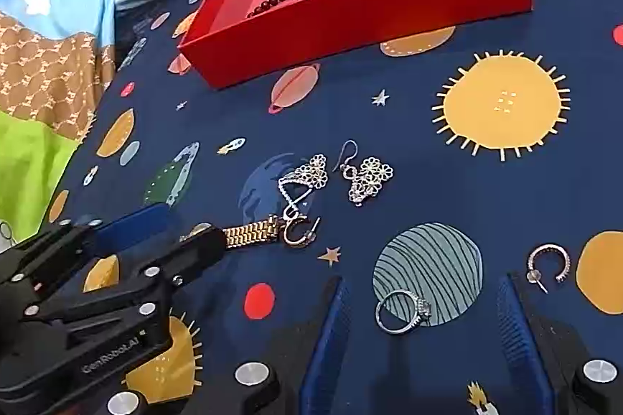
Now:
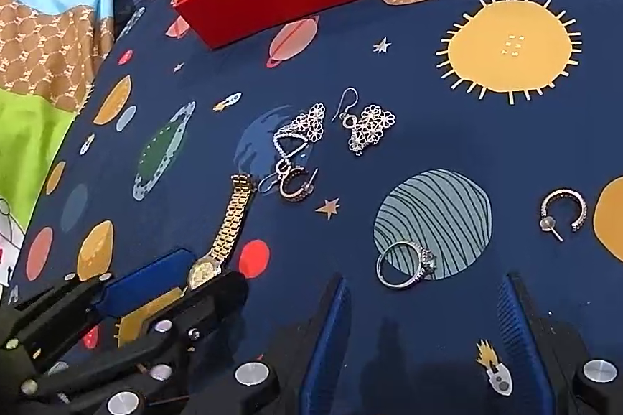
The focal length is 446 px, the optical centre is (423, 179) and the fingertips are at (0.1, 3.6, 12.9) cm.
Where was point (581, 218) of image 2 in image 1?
[564, 271]
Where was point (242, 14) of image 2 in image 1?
[245, 56]
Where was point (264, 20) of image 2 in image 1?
[266, 64]
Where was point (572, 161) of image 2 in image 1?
[558, 216]
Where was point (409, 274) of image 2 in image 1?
[406, 321]
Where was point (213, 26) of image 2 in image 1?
[216, 68]
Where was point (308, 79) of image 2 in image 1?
[309, 128]
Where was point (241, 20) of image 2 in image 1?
[244, 63]
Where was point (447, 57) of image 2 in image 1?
[442, 112]
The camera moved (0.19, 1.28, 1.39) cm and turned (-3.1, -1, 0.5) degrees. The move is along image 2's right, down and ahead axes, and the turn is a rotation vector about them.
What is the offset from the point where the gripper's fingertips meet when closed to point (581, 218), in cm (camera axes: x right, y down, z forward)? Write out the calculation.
Same point in image 1: (564, 271)
Lens distortion: too large to triangulate
Estimated depth ≈ 15.7 cm
Right of the camera ≈ 5.8 cm
Down from the camera ≈ 1.4 cm
Offset = (right, down, depth) − fingertips = (5.8, 1.4, 15.7) − (0.1, 3.6, 12.9) = (5.7, -2.2, 2.8) cm
Would closing now pinch that exact spot? no
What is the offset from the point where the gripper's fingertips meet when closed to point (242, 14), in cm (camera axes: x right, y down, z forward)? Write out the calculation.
Same point in image 1: (245, 56)
Lens distortion: too large to triangulate
Estimated depth ≈ 26.6 cm
Right of the camera ≈ -12.2 cm
Down from the camera ≈ -11.1 cm
Offset = (right, down, depth) − fingertips = (-12.2, -11.1, 26.6) − (0.1, 3.6, 12.9) = (-12.3, -14.7, 13.7) cm
Would closing now pinch that exact spot? no
